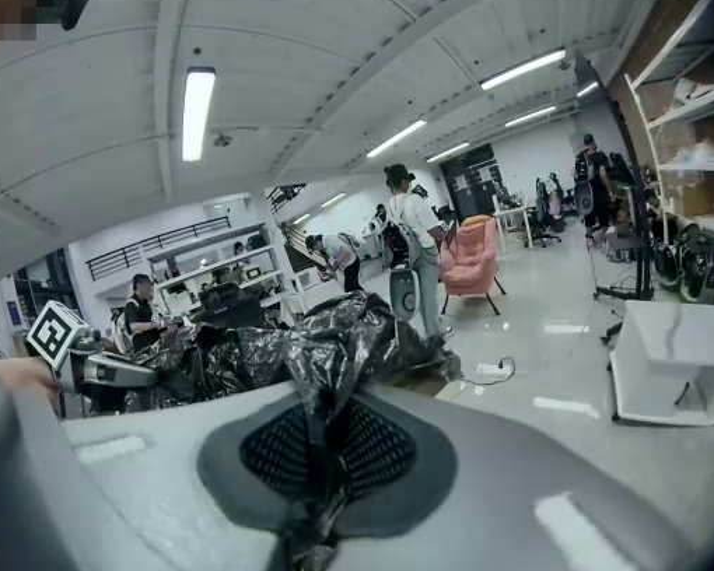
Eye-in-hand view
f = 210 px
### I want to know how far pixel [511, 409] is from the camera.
About 3.3 ft.

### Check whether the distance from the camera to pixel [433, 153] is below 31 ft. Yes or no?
Yes.

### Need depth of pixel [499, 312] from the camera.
About 6.5 ft.

